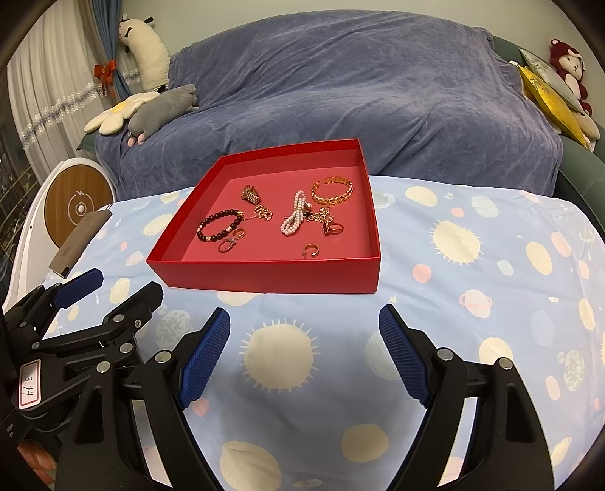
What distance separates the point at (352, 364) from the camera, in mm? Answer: About 167 mm from the camera.
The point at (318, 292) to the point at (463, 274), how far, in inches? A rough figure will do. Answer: roughly 6 in
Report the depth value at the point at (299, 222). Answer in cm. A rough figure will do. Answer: About 27 cm from the camera.
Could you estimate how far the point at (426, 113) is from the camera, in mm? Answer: The depth is 594 mm.
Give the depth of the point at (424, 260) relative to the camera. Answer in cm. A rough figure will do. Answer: It's about 22 cm away.
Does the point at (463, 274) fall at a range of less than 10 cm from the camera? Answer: Nope
